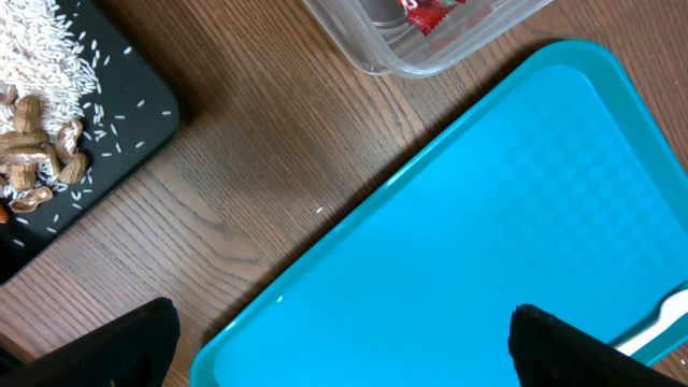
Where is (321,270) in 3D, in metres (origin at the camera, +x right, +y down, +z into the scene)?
(-0.019, 0.060, 0.276)

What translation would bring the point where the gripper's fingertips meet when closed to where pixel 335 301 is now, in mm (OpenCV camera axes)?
(-7, 54, 190)

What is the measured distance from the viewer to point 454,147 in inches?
10.20

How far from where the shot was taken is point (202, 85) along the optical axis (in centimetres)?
23.4

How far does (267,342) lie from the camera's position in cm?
29.0

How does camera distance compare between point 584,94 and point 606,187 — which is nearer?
point 584,94

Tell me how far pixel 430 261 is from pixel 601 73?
0.18 m

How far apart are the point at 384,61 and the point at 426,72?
1.8 cm

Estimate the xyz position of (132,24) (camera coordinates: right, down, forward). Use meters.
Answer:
(-0.135, -0.108, 0.220)

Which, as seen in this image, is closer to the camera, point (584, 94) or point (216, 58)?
point (216, 58)

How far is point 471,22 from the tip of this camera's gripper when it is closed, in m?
0.13

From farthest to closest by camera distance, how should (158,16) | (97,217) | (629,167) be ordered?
(629,167), (97,217), (158,16)

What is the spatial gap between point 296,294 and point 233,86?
0.536 ft

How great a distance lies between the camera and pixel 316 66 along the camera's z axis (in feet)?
0.78

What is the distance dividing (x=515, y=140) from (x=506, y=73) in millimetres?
49

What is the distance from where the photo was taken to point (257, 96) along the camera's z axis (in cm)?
23.9

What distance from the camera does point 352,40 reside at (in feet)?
0.76

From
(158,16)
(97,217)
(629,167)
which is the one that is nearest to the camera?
(158,16)

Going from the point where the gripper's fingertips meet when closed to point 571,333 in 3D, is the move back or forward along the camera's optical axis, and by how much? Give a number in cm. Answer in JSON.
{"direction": "back", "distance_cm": 2.1}

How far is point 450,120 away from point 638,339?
0.27 m

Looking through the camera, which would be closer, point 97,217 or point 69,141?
point 69,141

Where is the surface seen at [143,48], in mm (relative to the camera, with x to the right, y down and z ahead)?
(-131, -94, 224)

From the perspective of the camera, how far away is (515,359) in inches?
3.70

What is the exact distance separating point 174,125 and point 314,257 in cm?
13.7

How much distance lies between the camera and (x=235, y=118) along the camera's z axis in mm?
242

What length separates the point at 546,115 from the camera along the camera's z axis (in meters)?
0.26

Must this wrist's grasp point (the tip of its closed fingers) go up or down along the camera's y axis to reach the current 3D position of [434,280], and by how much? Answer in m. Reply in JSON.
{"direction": "down", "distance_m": 0.037}
